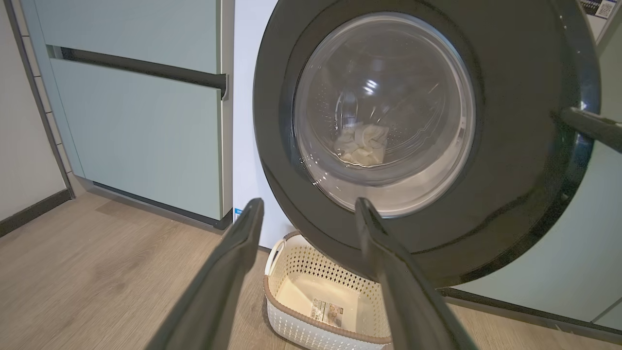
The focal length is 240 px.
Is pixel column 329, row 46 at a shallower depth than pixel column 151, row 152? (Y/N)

Y

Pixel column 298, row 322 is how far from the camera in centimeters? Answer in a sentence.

In camera coordinates, pixel column 298, row 322 has a depth of 43.2 centimetres.

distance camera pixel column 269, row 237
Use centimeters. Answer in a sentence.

The depth of pixel column 269, row 237 is 68.9 centimetres.

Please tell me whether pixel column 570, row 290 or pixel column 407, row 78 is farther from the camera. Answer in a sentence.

Comparing pixel column 407, row 78 and pixel column 570, row 290, the more distant object is pixel column 570, row 290.

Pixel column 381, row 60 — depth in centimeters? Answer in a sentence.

In this image, the depth of pixel column 381, row 60 is roughly 42.6 centimetres.

